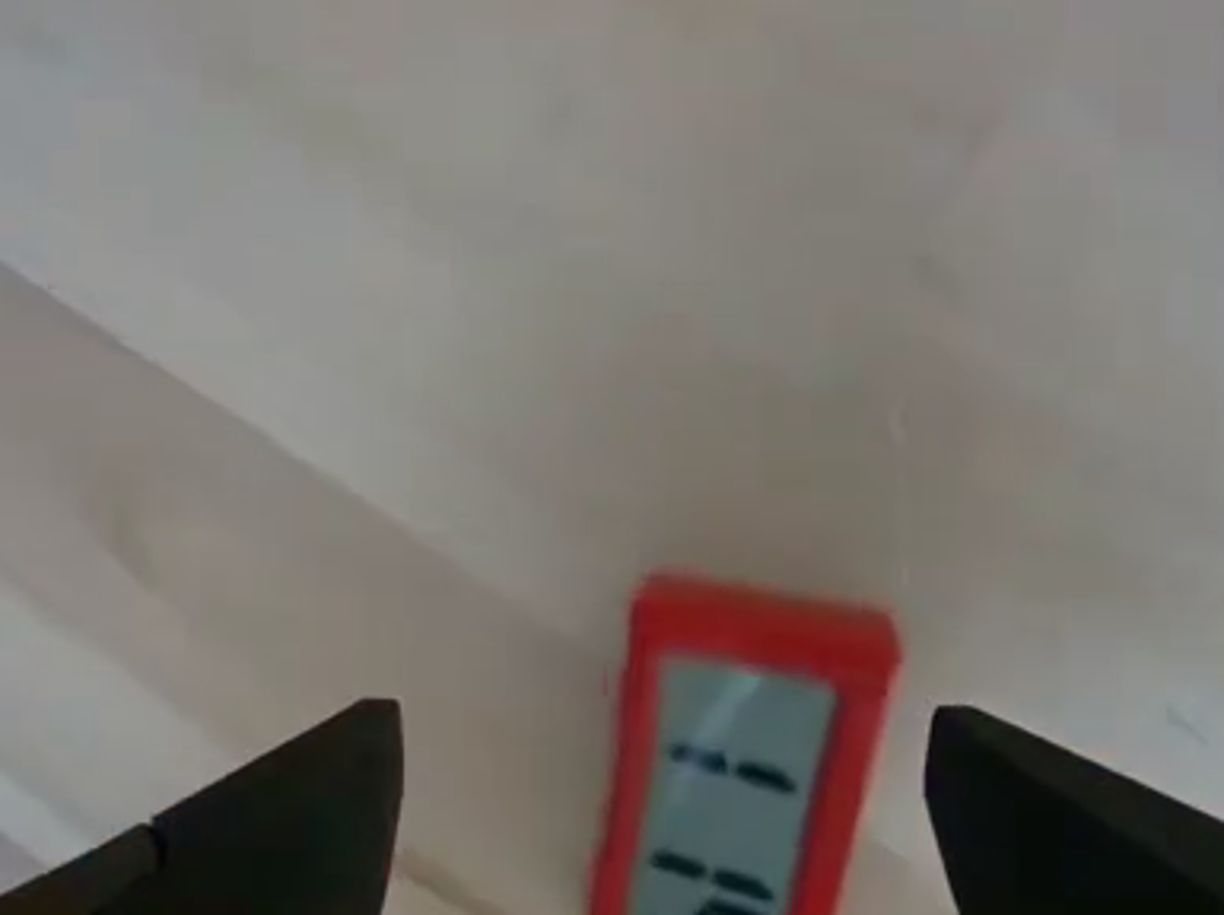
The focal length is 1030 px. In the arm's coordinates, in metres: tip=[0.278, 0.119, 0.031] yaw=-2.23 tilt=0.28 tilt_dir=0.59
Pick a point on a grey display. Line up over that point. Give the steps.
Grey display: at (739, 843)
Spot straight below the gripper: (700, 654)
Gap right in the image ≈ 0.006 m
Gap up in the image ≈ -0.028 m
Image right, in the arm's axes = (cos(yaw), sin(yaw)) = (cos(-2.23), sin(-2.23)) = (-0.612, -0.790)
Image up, in the arm's axes = (-sin(yaw), cos(yaw)) = (0.790, -0.612)
Move = gap right · image right + gap up · image up = 0.006 · (-0.612, -0.790) + (-0.028) · (0.790, -0.612) = (-0.026, 0.012) m
Target = tip + move = (0.278, 0.119) + (-0.026, 0.012) = (0.252, 0.131) m
Length of the move = √((-0.026)² + 0.012²) = 0.029 m
Lined up already (within 0.02 m)? 0.029 ≥ 0.02, so no
